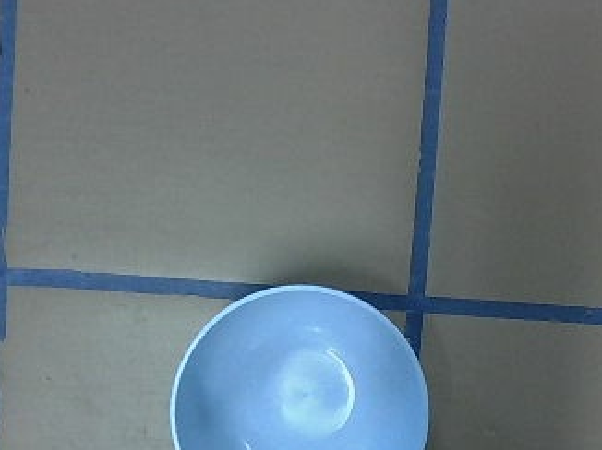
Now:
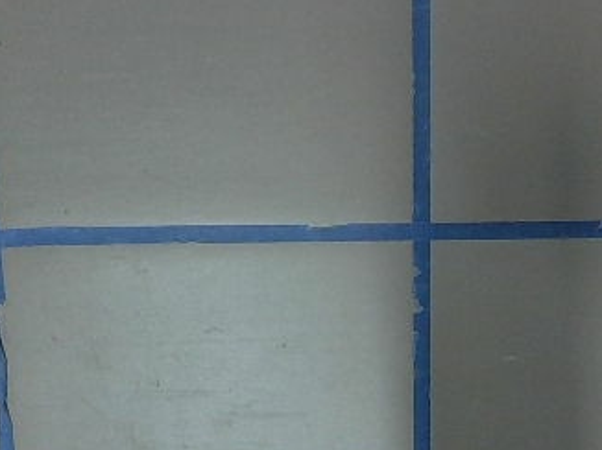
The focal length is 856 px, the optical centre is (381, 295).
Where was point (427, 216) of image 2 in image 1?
[422, 289]
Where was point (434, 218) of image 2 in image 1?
[429, 292]
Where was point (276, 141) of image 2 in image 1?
[283, 205]
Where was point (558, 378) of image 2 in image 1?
out of view
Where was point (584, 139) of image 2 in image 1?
[578, 228]
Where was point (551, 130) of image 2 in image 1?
[547, 217]
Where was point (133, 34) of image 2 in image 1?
[157, 93]
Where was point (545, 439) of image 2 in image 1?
out of view
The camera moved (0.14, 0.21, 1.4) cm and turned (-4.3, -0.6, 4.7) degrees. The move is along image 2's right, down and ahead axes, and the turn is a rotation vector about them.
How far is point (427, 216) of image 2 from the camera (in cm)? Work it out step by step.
Match in image 1: (422, 289)
Lens distortion: small
With the camera's turn undone = (422, 289) rotated by (4.3, 0.6, -4.7) degrees = (428, 221)
Parallax in y = 221 - 216 = 5 px, too small to triangulate
Depth ≈ 48.3 cm
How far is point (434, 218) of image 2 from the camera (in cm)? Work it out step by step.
Match in image 1: (429, 292)
Lens distortion: small
With the camera's turn undone = (429, 292) rotated by (4.3, 0.6, -4.7) degrees = (435, 223)
Parallax in y = 223 - 218 = 5 px, too small to triangulate
Depth ≈ 48.3 cm
